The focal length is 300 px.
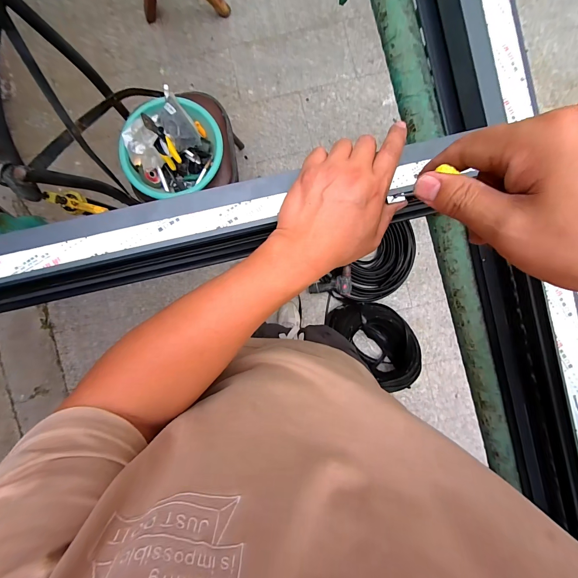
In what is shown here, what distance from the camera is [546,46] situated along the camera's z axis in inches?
58.87

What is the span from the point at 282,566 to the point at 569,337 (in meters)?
0.38

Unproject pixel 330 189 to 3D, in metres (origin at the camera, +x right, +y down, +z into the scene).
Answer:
(0.040, -0.098, 0.291)

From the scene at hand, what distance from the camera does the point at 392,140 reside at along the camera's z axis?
11.92 inches

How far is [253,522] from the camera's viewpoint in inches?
7.54

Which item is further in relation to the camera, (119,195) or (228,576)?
(119,195)

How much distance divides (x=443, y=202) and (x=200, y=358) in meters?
0.24

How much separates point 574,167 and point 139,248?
356mm

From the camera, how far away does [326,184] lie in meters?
0.29

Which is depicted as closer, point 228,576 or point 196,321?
point 228,576

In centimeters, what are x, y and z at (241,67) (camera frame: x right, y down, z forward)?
(-23.4, -110.0, 144.3)

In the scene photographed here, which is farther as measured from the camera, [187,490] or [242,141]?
[242,141]

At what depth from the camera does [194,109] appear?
92.1cm

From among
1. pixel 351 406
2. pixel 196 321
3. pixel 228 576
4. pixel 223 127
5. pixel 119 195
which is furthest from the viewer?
pixel 223 127

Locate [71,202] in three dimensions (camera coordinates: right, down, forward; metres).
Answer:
(-0.549, -0.220, 0.739)

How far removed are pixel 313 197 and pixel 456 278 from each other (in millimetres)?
256

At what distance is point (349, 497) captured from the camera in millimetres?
236

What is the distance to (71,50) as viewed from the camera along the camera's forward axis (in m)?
0.77

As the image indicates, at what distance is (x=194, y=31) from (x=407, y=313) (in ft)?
5.72

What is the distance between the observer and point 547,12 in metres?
1.51

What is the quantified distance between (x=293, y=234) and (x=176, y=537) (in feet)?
0.81

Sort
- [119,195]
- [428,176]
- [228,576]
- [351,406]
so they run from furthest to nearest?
[119,195], [351,406], [428,176], [228,576]

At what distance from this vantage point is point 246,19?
4.773 ft
